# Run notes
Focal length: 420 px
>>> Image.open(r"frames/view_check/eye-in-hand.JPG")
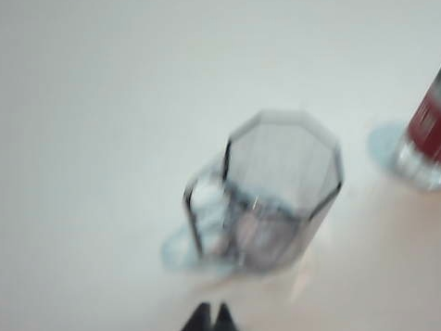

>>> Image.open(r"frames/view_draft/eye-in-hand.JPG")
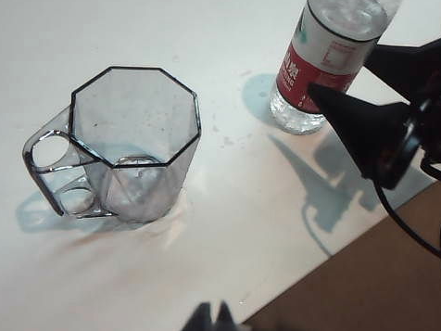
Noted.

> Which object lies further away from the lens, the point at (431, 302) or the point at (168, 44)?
The point at (168, 44).
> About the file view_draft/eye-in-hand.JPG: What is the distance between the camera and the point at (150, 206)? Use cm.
31.4 cm.
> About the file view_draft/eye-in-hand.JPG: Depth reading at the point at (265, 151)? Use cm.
38.9 cm.
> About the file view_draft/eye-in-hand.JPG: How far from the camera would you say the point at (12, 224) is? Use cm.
32.2 cm.
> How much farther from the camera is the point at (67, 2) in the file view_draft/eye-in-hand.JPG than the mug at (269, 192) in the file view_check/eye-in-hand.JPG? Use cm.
6.8 cm.
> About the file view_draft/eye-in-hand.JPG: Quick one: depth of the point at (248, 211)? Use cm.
35.6 cm.
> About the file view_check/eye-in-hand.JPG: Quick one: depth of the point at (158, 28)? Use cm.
50.1 cm.
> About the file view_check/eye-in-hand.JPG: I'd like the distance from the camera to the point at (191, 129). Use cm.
42.0 cm.
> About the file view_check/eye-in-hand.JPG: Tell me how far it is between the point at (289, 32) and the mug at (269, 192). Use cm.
23.2 cm.
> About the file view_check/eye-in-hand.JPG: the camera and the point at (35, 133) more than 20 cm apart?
Yes.
